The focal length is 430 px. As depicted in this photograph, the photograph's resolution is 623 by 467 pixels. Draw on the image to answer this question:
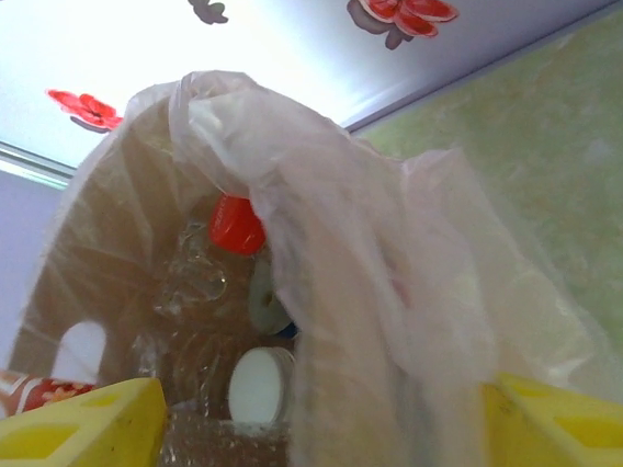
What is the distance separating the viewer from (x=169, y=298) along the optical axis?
0.24m

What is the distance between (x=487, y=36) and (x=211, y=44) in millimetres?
274

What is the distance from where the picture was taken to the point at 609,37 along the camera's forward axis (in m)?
0.33

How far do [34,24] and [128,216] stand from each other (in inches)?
13.98

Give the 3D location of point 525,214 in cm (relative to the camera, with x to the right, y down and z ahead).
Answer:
(17.1, -1.5, 34.2)

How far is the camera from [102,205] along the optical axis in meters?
0.21

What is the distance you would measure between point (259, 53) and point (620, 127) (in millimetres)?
331

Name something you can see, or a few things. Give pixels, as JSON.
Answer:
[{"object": "red cap", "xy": [237, 225]}, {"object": "clear bag", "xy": [369, 294]}, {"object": "white cap", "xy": [257, 390]}]

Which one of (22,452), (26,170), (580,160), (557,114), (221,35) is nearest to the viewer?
(22,452)

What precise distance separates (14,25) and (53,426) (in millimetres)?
516

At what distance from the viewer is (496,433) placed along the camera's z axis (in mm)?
80

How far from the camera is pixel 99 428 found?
0.07 metres

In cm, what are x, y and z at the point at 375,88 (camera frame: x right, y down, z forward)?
(7.2, -16.4, 48.1)

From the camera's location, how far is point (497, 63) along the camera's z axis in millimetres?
406

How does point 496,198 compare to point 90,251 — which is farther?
point 496,198

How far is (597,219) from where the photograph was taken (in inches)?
11.96

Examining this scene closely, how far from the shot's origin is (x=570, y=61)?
0.35 metres

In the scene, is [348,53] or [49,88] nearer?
[348,53]
